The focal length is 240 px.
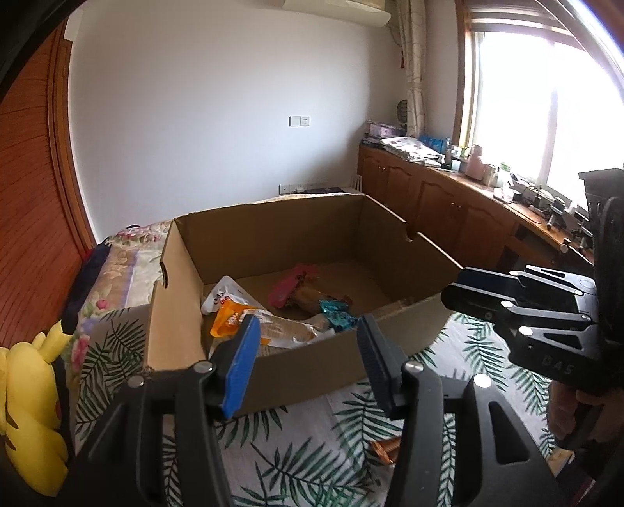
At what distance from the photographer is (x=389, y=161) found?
1730 millimetres

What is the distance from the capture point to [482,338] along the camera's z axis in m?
0.289

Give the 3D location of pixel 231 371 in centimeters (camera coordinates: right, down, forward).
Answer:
(-2.7, 3.9, 7.3)

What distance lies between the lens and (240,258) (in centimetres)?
36.7

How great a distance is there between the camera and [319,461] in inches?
6.70

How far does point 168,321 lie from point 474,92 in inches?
85.87

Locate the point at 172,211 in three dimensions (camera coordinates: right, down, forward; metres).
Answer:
(-1.163, -0.403, 1.771)

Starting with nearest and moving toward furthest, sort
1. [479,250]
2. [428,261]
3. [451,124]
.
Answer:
[428,261]
[479,250]
[451,124]

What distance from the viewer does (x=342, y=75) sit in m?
1.610

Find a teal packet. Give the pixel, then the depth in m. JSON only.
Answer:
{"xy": [337, 314], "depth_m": 0.295}

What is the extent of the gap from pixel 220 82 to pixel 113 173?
111.0cm

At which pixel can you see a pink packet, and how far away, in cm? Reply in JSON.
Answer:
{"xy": [291, 285], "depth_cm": 35.5}

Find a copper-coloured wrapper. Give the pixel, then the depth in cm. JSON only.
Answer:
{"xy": [384, 451], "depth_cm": 16.8}

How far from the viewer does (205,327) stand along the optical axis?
0.297 meters

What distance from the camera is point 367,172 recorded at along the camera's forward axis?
2.048 metres

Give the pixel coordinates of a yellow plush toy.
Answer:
(27,402)

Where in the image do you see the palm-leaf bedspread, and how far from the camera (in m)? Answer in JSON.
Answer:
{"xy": [312, 449], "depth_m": 0.182}

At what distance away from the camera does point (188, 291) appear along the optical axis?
0.914 ft

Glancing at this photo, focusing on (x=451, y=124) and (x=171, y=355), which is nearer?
(x=171, y=355)

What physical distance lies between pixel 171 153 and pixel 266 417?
1925 millimetres

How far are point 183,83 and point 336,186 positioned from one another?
65.74 inches

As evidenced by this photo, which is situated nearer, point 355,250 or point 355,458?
point 355,458

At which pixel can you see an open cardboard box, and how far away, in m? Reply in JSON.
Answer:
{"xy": [273, 230], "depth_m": 0.362}
